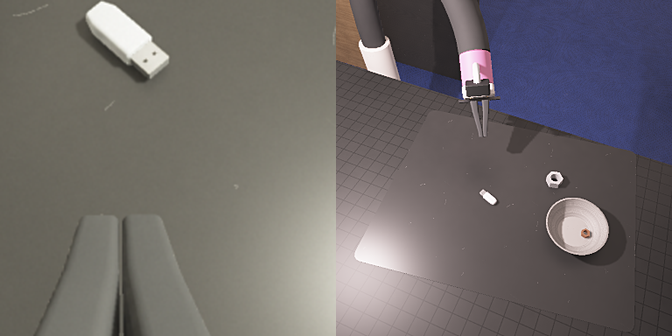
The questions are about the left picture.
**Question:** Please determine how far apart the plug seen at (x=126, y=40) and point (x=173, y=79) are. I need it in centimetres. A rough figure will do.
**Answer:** 3 centimetres

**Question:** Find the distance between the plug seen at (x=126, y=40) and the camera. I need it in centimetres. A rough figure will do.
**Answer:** 20 centimetres

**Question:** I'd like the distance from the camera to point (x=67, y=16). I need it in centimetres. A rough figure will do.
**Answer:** 22 centimetres

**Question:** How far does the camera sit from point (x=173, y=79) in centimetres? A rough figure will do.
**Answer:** 21 centimetres

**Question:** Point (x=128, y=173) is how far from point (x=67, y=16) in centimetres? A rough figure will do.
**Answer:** 8 centimetres

